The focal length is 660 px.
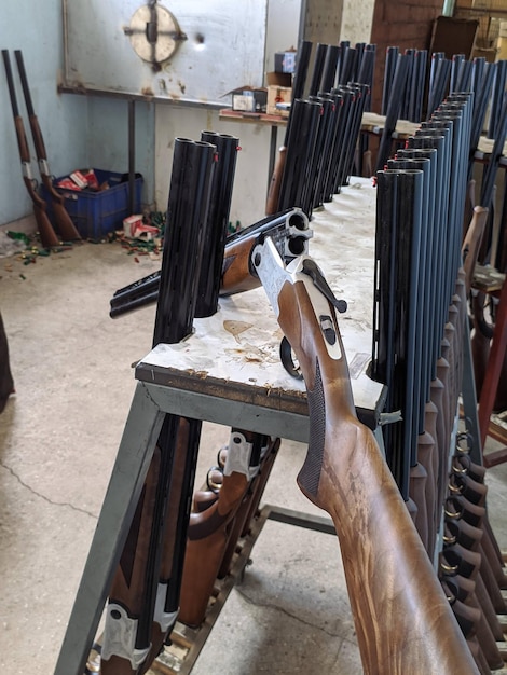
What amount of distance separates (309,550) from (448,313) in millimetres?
846

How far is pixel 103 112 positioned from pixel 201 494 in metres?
3.75

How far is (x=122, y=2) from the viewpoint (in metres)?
3.92

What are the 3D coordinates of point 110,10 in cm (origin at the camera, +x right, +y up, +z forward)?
(-86, 196, 397)

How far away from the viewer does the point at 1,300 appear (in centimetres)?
320

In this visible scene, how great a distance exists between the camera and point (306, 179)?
122cm

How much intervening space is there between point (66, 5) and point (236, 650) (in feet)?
12.8

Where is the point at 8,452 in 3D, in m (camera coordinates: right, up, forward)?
(-0.77, -0.36, 2.07)

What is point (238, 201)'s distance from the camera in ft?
14.0

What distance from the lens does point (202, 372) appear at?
2.36 feet

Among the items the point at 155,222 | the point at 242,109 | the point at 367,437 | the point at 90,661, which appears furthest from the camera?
the point at 155,222

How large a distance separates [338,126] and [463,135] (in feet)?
1.00

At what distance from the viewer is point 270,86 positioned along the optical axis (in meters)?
3.41

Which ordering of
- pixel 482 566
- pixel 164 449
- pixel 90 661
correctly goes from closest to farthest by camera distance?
pixel 164 449
pixel 90 661
pixel 482 566

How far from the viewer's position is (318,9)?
3.64 metres

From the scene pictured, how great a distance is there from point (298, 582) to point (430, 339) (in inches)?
37.9

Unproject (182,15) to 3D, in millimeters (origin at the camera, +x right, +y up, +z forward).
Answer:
(-409, 1866, 3842)

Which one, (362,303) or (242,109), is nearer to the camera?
(362,303)

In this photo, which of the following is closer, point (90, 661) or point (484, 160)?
point (90, 661)

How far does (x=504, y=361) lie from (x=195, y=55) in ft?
9.08

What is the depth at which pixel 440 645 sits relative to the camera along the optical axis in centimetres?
39

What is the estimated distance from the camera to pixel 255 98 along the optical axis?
11.6ft
